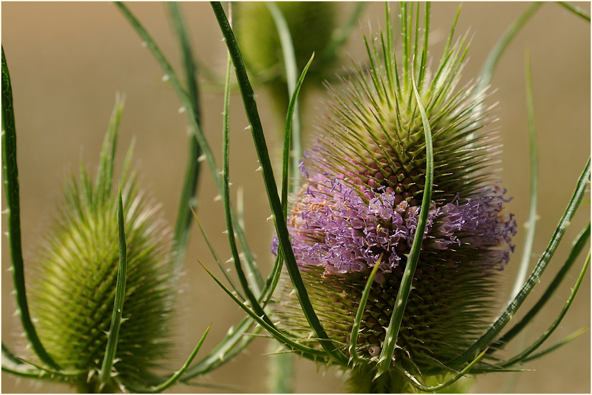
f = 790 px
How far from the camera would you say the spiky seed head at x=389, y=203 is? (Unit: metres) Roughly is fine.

0.15 metres

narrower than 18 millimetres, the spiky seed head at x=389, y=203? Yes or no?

no

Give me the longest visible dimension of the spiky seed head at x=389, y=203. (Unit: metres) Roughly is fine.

0.07 metres

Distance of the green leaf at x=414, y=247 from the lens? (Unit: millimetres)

132 millimetres

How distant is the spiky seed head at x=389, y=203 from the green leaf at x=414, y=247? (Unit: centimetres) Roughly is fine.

2 centimetres

